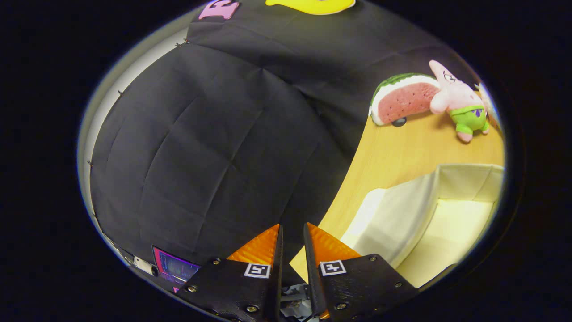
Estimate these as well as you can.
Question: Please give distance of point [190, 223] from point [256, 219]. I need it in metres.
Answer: 0.351 metres

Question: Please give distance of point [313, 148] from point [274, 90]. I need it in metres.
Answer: 0.446 metres

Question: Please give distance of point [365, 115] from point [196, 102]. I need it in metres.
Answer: 0.888 metres

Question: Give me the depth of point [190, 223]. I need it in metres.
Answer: 0.556 metres

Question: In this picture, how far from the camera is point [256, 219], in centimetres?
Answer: 69.3 centimetres

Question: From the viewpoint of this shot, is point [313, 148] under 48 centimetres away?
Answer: no

